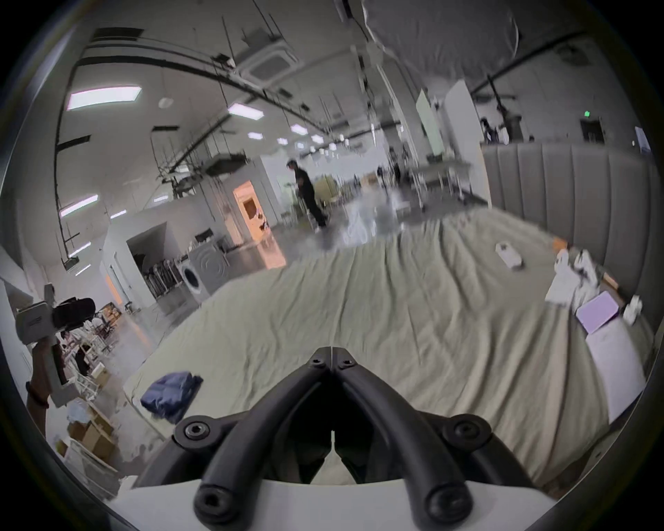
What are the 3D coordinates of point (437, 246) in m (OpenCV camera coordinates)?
(0.431, -0.080, 0.731)

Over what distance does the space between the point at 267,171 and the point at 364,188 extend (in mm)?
3630

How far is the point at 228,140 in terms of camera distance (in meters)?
5.808

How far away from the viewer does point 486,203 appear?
225.7 cm

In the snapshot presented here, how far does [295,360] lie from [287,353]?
42mm

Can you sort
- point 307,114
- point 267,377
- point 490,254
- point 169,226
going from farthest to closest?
1. point 307,114
2. point 169,226
3. point 490,254
4. point 267,377

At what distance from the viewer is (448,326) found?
38.8cm

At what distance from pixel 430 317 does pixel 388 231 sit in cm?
240.1

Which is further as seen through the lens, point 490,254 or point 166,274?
point 166,274

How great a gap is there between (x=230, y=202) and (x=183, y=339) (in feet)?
24.428

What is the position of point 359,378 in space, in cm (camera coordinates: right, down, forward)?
(1.2, 4.9, 7.6)

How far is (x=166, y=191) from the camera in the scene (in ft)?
16.509

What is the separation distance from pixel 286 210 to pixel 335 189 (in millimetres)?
1918

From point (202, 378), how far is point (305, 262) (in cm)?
81.9

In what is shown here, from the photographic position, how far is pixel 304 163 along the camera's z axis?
673.5cm

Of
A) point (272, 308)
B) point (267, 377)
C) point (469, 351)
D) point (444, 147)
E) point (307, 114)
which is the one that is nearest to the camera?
point (469, 351)

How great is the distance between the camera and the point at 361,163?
648.5 centimetres

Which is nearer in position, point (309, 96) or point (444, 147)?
point (444, 147)

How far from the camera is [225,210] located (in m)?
6.828

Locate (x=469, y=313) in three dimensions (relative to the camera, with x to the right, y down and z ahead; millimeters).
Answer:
(330, 113, 388)

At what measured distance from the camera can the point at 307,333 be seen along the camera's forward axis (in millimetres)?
556

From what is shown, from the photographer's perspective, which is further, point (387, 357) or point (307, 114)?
point (307, 114)

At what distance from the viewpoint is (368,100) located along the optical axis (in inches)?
213.58
